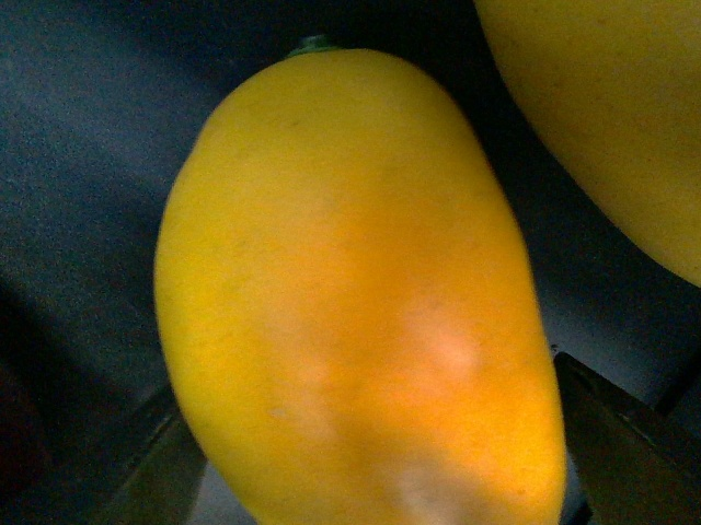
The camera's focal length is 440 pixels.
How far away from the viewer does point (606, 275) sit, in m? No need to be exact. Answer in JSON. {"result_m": 0.13}
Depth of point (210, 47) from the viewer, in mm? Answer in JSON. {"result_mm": 91}
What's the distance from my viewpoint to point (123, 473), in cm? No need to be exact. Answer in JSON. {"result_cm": 6}
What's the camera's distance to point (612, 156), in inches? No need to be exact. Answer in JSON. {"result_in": 3}
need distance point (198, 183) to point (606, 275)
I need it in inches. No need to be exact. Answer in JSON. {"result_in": 5}
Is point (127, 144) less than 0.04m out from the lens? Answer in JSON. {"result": false}
